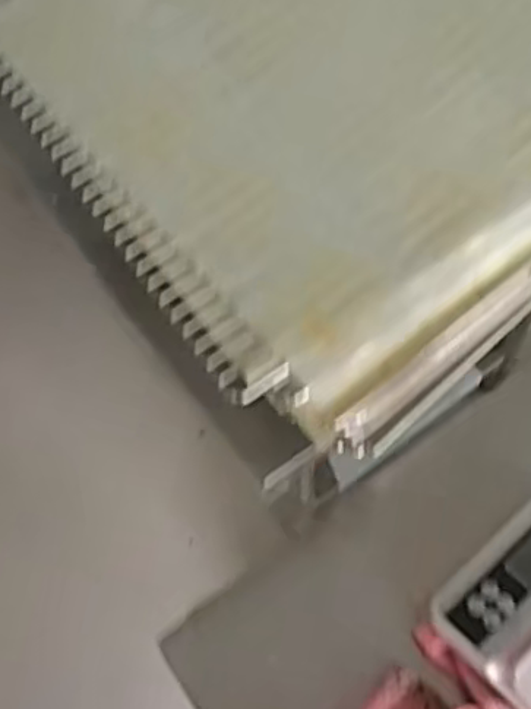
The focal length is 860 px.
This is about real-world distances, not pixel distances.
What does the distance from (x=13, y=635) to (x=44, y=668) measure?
72 mm

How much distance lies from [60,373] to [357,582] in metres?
0.874

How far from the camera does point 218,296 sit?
0.555 meters

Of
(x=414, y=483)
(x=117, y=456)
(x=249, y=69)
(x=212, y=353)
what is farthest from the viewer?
(x=117, y=456)

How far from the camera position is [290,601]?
633 millimetres

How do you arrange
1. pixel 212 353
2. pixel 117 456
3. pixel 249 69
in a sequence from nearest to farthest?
pixel 212 353 → pixel 249 69 → pixel 117 456

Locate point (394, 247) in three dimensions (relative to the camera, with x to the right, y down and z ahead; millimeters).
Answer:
(84, -69, 556)

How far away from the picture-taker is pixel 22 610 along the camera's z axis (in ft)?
4.379

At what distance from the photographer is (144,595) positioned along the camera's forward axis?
4.352ft

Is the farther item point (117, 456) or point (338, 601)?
point (117, 456)

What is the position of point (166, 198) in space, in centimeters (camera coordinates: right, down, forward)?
(-6.4, -10.2, 57.7)

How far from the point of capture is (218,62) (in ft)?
2.008

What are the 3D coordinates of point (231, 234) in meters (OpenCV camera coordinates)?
(-0.021, -0.077, 0.564)

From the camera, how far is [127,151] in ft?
1.963

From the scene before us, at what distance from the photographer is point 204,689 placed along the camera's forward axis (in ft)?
1.970

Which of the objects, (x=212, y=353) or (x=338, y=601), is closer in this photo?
(x=212, y=353)

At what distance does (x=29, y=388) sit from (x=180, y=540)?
34.6cm

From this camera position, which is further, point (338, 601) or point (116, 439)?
point (116, 439)

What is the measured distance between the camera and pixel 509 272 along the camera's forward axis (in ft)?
1.879

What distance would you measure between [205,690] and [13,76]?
45.3cm

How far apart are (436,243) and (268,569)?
277 mm

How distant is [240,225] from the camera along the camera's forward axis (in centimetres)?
56.7

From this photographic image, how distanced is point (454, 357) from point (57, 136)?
31.5 cm
